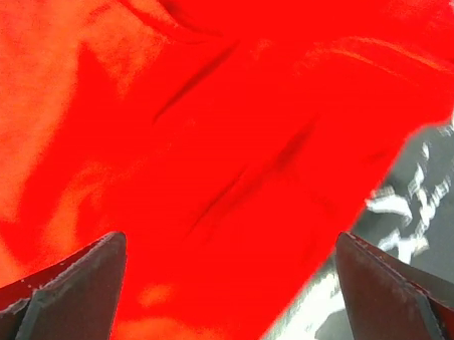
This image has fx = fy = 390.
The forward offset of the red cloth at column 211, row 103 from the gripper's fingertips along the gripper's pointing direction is 5 cm.
